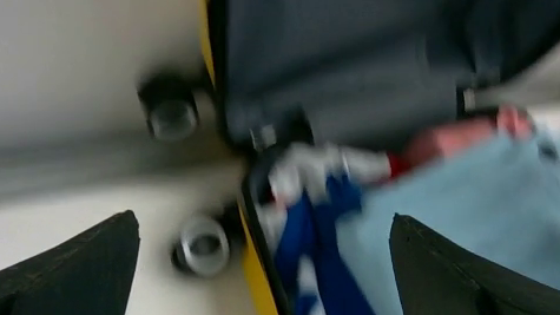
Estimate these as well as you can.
**Question:** Sideways distance, fingertips to the blue garment near column 526, row 203 (mm)?
**Answer:** right 222 mm

**Question:** whats the distance gripper tips -> the wheel near column 168, row 99
[mm]
**Answer:** 334 mm

**Question:** How far away from the viewer does the blue garment near column 526, row 203 sit (mm)?
**Answer:** 408 mm

